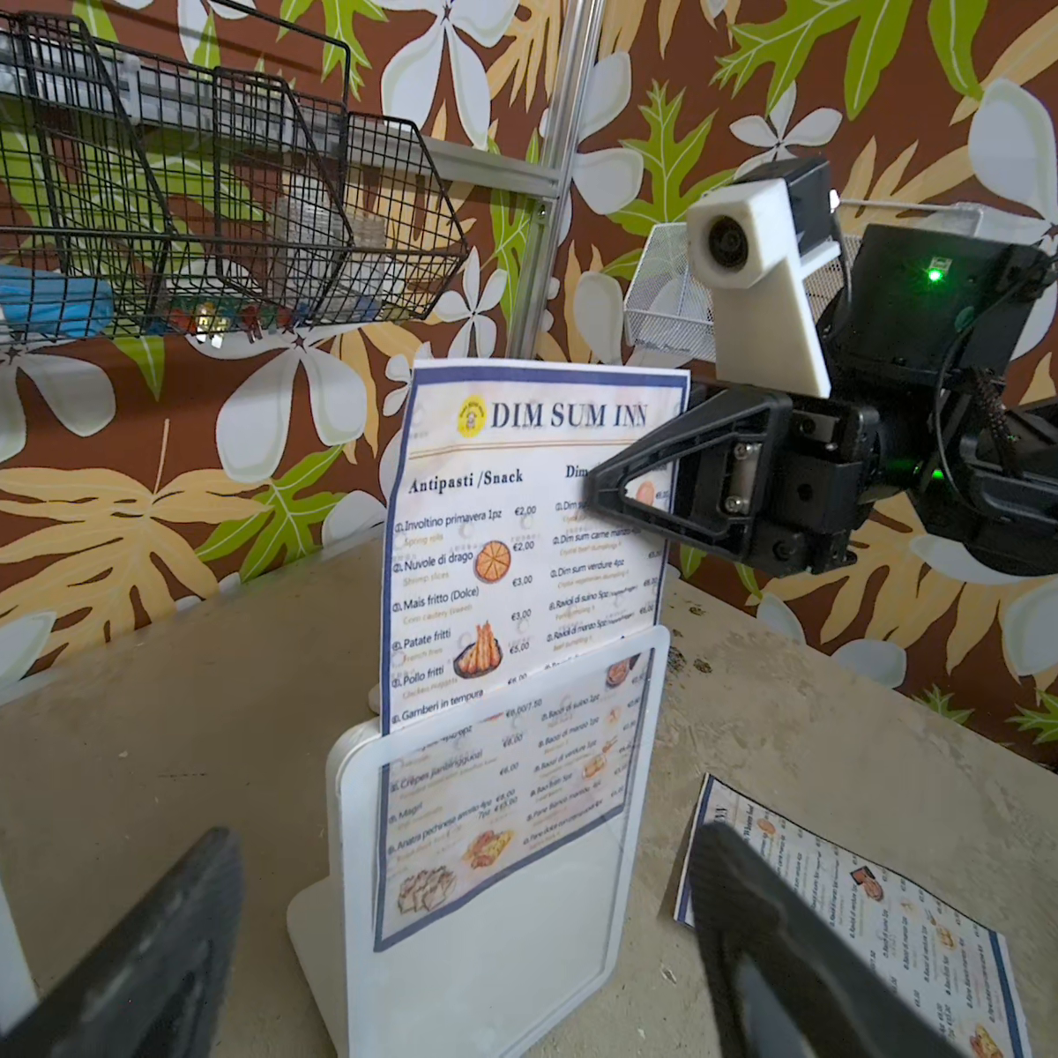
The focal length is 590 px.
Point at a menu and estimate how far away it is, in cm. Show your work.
Location: (514, 582)
Edge pixels: (525, 675), (542, 364)
Size in pixels = sqrt((542 - 525)**2 + (675 - 364)**2) = 311 px
Actual size ~ 10.8 cm
Depth = focal length * actual size / size in pixels = 590 * 10.8 / 311 = 20.5 cm
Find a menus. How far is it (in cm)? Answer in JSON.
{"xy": [937, 957], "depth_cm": 39.3}
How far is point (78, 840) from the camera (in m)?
0.364
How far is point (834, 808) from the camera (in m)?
0.483
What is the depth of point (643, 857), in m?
0.418
